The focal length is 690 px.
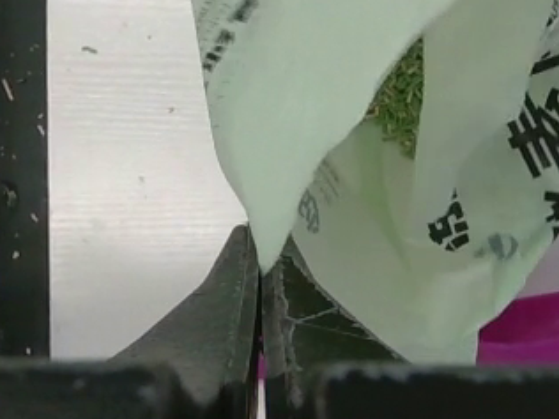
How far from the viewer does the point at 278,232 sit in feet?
0.390

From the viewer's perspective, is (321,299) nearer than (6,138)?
Yes

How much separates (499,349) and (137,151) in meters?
0.209

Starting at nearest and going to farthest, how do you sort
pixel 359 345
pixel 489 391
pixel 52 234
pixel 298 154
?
pixel 489 391
pixel 359 345
pixel 298 154
pixel 52 234

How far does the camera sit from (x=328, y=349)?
8.4 centimetres

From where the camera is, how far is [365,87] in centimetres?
11.1

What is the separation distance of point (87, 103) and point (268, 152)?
0.888 feet

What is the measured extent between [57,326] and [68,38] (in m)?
0.158

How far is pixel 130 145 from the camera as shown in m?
0.374

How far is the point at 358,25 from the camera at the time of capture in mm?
116

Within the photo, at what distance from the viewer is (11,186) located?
0.387 metres

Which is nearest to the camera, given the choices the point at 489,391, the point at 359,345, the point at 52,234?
the point at 489,391

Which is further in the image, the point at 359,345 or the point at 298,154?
the point at 298,154

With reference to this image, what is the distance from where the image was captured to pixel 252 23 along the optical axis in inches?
5.76

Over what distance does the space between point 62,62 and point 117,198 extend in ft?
0.264

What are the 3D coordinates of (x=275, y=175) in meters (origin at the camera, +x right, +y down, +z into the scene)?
(-0.001, -0.006, 0.123)

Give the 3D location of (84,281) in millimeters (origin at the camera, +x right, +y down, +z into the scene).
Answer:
(-107, 39, 381)

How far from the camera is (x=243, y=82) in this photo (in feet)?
0.465

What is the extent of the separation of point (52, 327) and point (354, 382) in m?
0.375

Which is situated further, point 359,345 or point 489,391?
point 359,345

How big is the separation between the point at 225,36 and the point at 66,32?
0.795 feet

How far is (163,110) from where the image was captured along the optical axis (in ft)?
1.219

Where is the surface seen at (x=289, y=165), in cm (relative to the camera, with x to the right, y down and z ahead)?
(0.2, -0.8, 12.1)
